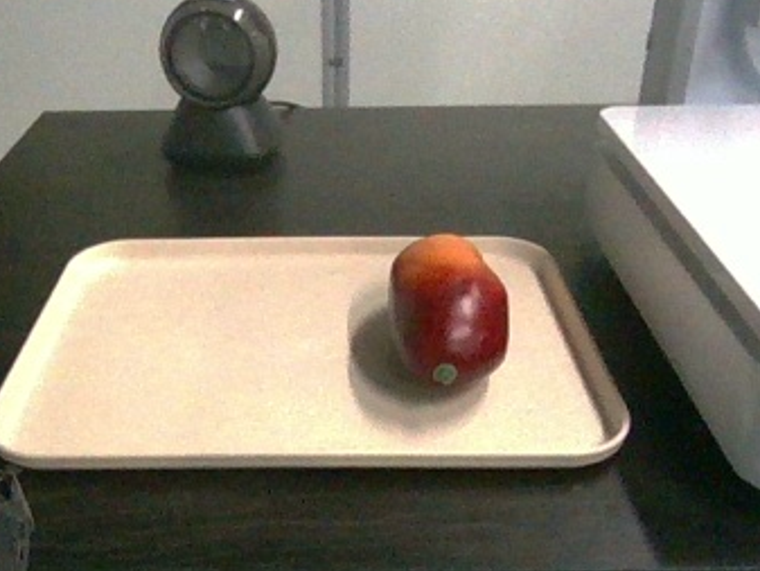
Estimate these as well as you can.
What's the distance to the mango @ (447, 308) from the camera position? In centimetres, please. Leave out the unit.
43.4

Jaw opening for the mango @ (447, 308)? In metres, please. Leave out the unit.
0.057

